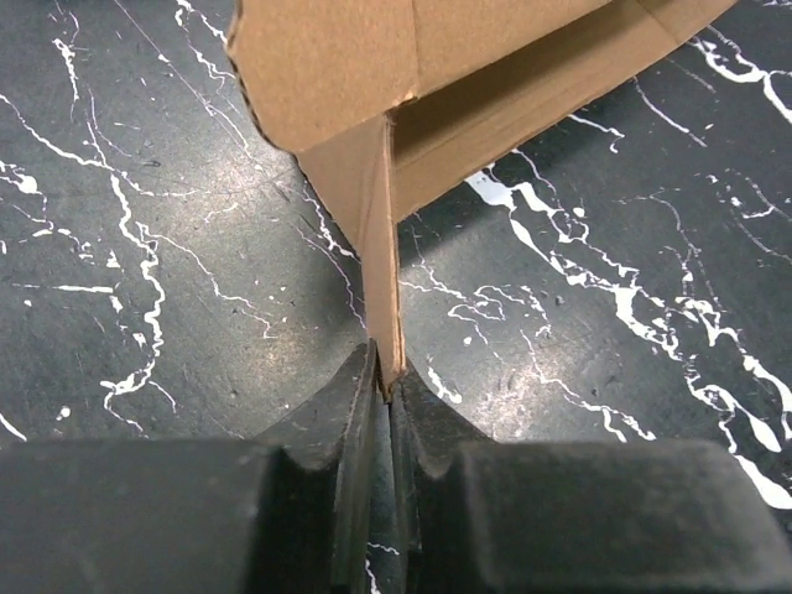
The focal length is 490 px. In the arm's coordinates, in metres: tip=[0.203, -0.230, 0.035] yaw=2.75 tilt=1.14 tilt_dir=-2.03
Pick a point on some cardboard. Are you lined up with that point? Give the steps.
Cardboard: pixel (394, 98)
Spot straight below the gripper: (381, 361)
Offset right in the picture: about -0.007 m (measured parallel to the ground, though from here the point appears right of the landing spot)
Offset up in the picture: about 0.044 m
Picture right, in the arm's axes = (cos(yaw), sin(yaw)) = (cos(2.75), sin(2.75)) = (-0.924, 0.382)
Picture up, in the arm's axes = (-sin(yaw), cos(yaw)) = (-0.382, -0.924)
Move = offset right * picture right + offset up * picture up = -0.007 * (-0.924, 0.382) + 0.044 * (-0.382, -0.924) = (-0.010, -0.043) m
Target = tip + move = (0.203, -0.230) + (-0.010, -0.043) = (0.193, -0.273) m
Length of the move = sqrt((-0.010)^2 + (-0.043)^2) = 0.044 m
Lined up (within 0.02 m)? 0.044 >= 0.02, so no
